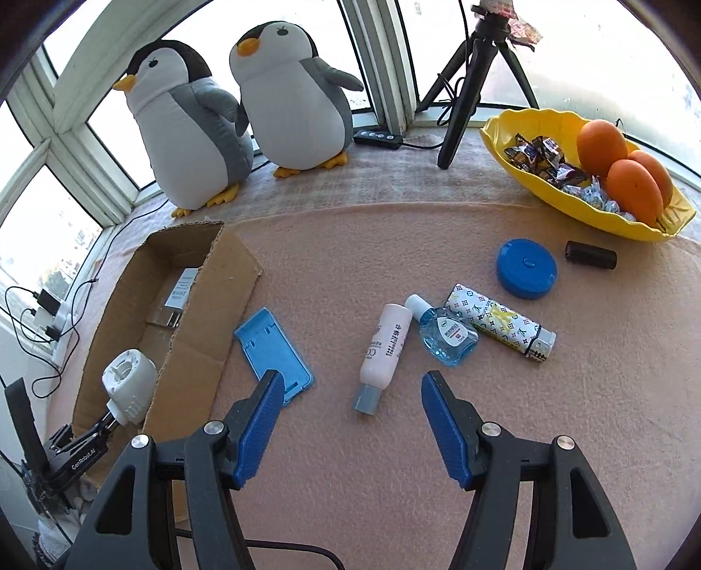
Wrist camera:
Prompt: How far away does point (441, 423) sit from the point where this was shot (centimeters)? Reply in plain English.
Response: It's 8.6 centimeters away.

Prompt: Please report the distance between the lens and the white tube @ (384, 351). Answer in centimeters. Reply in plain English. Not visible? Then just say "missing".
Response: 16.2 centimeters, roughly.

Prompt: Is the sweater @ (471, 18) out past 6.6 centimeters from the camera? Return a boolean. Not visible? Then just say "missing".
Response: missing

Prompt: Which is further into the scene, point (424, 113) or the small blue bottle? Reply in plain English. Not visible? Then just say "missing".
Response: That's point (424, 113).

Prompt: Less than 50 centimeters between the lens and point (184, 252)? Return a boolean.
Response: true

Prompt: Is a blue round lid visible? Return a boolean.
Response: true

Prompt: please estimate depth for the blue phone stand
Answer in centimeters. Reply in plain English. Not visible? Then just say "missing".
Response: Approximately 19.9 centimeters.

